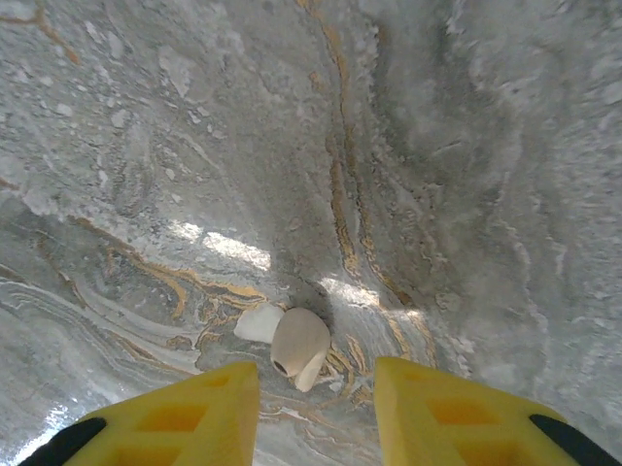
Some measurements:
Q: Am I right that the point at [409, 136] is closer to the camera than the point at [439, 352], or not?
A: Yes.
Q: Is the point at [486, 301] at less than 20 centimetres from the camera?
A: Yes.
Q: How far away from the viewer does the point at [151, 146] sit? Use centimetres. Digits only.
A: 9.8
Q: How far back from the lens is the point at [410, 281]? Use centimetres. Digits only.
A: 10.0
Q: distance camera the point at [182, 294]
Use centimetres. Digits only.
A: 11.8
